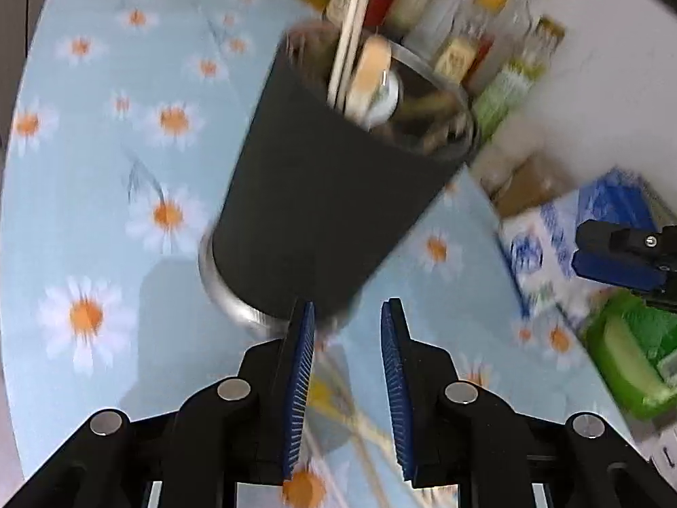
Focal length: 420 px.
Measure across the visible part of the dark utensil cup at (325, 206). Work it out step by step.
Actual size: about 9.2 cm
Opposite edges: (235, 165), (400, 241)
Size in the image = sqrt((400 - 235)^2 + (241 - 165)^2) = 182 px
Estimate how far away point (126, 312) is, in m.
0.223
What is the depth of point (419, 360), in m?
0.091
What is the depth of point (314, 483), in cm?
20.3
